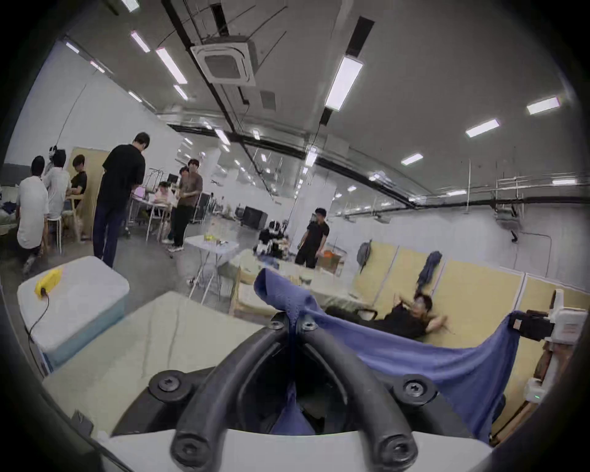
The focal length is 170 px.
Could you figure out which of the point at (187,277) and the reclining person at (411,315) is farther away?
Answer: the point at (187,277)
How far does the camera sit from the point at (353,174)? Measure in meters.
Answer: 6.153 meters
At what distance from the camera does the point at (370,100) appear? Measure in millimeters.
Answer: 3745 millimeters
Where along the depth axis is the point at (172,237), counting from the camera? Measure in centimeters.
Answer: 312.9 centimeters
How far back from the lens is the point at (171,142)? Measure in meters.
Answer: 4.658 meters
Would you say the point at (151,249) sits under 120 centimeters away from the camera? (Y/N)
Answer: N
